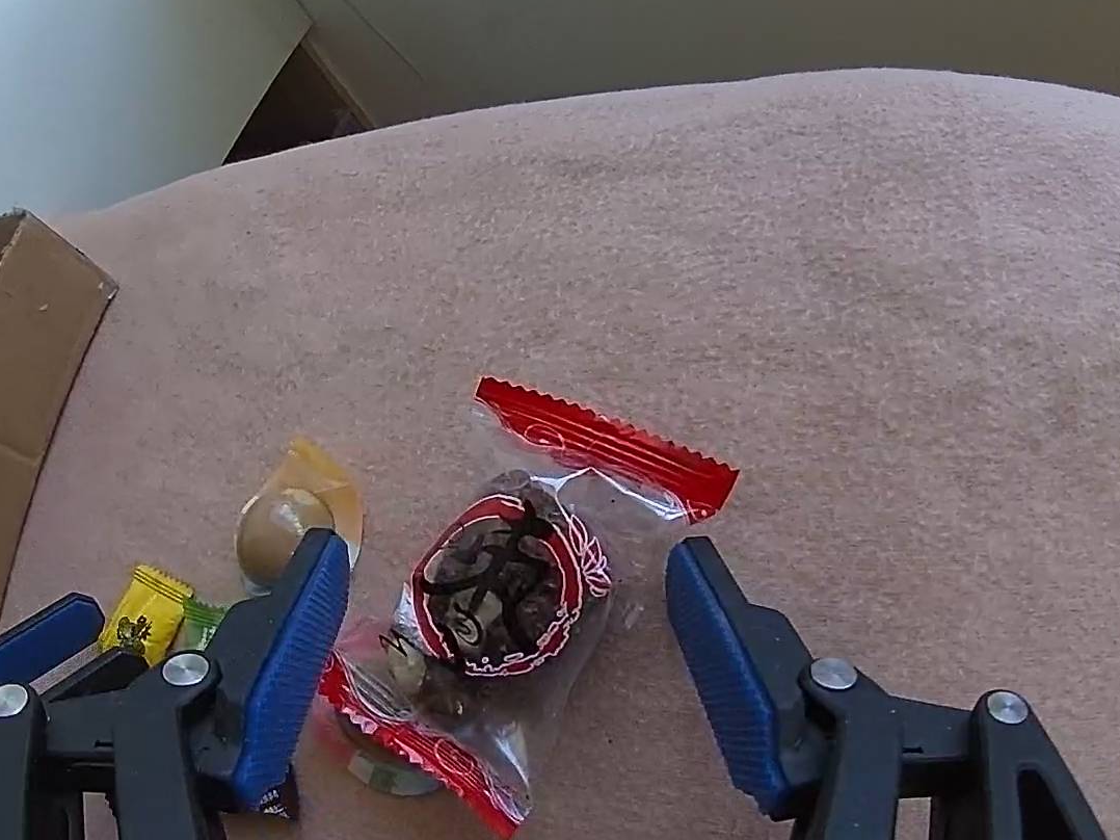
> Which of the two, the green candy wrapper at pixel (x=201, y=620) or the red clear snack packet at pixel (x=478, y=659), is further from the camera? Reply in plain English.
The green candy wrapper lies farther out.
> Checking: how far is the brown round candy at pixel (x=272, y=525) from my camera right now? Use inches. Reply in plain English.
It's 6 in away.
